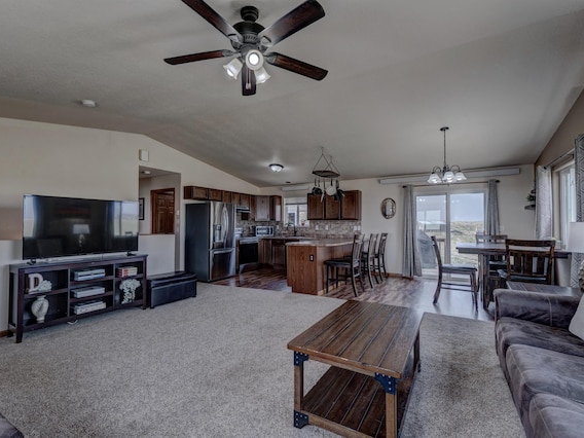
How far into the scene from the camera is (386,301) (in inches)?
175

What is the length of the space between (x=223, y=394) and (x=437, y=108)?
153 inches

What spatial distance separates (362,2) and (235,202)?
550 cm

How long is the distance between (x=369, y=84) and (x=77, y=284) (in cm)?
422

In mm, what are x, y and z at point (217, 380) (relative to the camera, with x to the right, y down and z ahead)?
(-568, 1231, 2201)

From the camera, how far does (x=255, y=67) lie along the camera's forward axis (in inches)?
81.7

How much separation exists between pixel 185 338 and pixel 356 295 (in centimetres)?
278

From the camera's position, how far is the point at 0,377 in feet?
7.37

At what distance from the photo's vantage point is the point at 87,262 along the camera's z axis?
354 cm

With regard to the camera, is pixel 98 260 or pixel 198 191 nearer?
pixel 98 260

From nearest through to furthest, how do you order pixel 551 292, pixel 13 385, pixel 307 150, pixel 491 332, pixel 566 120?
1. pixel 13 385
2. pixel 551 292
3. pixel 491 332
4. pixel 566 120
5. pixel 307 150

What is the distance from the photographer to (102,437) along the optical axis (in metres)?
1.61

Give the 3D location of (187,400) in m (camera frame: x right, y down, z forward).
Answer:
(-0.71, 1.22, 1.95)

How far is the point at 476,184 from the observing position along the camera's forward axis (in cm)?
594

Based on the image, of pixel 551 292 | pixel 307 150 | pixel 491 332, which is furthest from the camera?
pixel 307 150

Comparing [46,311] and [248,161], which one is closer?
[46,311]

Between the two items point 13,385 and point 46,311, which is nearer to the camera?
point 13,385

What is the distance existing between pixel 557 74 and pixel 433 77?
126cm

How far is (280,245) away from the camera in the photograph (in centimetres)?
747

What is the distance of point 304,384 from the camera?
217 cm

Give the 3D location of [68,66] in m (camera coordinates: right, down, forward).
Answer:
(-2.09, -1.42, 2.68)

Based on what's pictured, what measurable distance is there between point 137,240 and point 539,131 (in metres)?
6.03

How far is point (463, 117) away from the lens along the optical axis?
12.9ft
